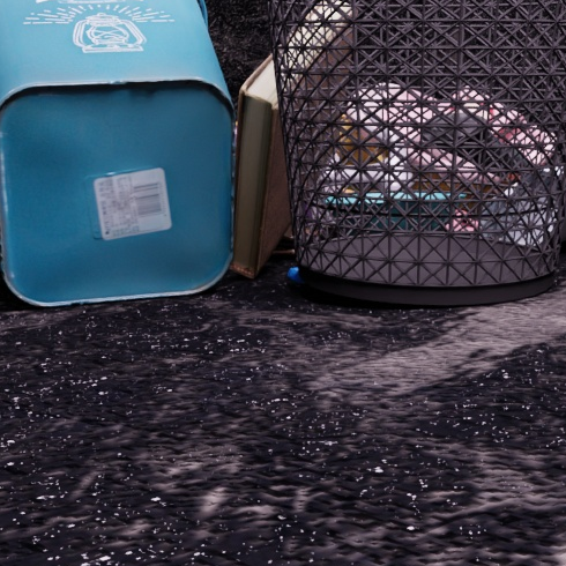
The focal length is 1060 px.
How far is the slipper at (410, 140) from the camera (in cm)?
104.2
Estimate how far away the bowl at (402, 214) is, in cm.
88.4
